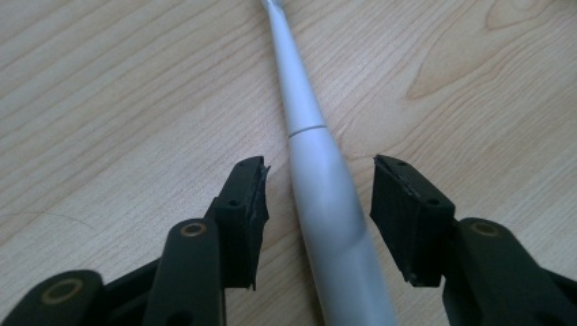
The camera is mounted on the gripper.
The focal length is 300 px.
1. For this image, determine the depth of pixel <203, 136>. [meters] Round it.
I'd say 0.13 m.
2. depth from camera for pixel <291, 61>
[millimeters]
Maybe 123 mm.
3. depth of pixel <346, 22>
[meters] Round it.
Somewhere near 0.14 m.
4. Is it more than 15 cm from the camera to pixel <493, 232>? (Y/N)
N
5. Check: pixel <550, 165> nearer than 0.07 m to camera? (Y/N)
N
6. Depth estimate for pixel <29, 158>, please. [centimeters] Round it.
About 12 cm.
